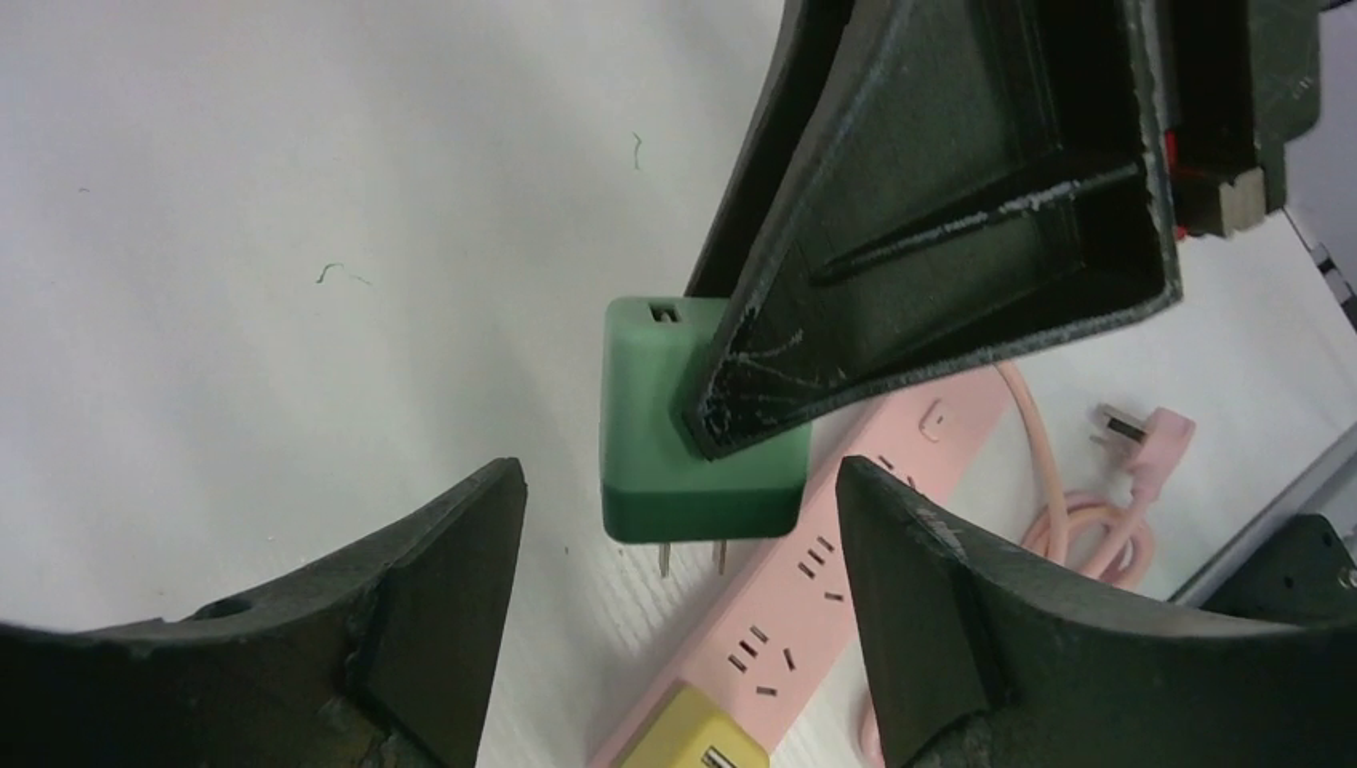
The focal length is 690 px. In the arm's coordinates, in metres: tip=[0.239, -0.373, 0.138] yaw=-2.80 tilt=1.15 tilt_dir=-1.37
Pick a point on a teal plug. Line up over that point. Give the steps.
Teal plug: pixel (680, 496)
Where the gripper would land: (680, 472)
Error right in the image ~ -0.005 m
Error up in the image ~ -0.007 m
Image right, in the arm's axes = (cos(yaw), sin(yaw)) = (cos(-2.80), sin(-2.80)) = (-0.942, -0.335)
Image up, in the arm's axes = (-sin(yaw), cos(yaw)) = (0.335, -0.942)
Move = error right * image right + error up * image up = -0.005 * (-0.942, -0.335) + (-0.007) * (0.335, -0.942) = (0.002, 0.008) m
Target = tip + move = (0.239, -0.373) + (0.002, 0.008) = (0.241, -0.365) m
Distance to move = sqrt(0.002**2 + 0.008**2) = 0.008 m
Lined up to begin with (within 0.02 m)? 0.008 < 0.02, so yes
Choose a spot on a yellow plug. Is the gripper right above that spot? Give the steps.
Yellow plug: pixel (695, 736)
Where the gripper would land: (680, 472)
Error right in the image ~ 0.021 m
Error up in the image ~ -0.067 m
Image right, in the arm's axes = (cos(yaw), sin(yaw)) = (cos(-2.80), sin(-2.80)) = (-0.942, -0.335)
Image up, in the arm's axes = (-sin(yaw), cos(yaw)) = (0.335, -0.942)
Move = error right * image right + error up * image up = 0.021 * (-0.942, -0.335) + (-0.067) * (0.335, -0.942) = (-0.042, 0.056) m
Target = tip + move = (0.239, -0.373) + (-0.042, 0.056) = (0.197, -0.317) m
Distance to move = sqrt((-0.042)**2 + 0.056**2) = 0.070 m
Lined up (within 0.02 m)? 0.070 >= 0.02, so no
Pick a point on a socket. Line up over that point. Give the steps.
Socket: pixel (775, 632)
Where the gripper would land: (680, 472)
Error right in the image ~ 0.064 m
Error up in the image ~ -0.045 m
Image right, in the arm's axes = (cos(yaw), sin(yaw)) = (cos(-2.80), sin(-2.80)) = (-0.942, -0.335)
Image up, in the arm's axes = (-sin(yaw), cos(yaw)) = (0.335, -0.942)
Move = error right * image right + error up * image up = 0.064 * (-0.942, -0.335) + (-0.045) * (0.335, -0.942) = (-0.075, 0.021) m
Target = tip + move = (0.239, -0.373) + (-0.075, 0.021) = (0.164, -0.352) m
Distance to move = sqrt((-0.075)**2 + 0.021**2) = 0.078 m
Lined up to begin with (within 0.02 m)? 0.078 >= 0.02, so no
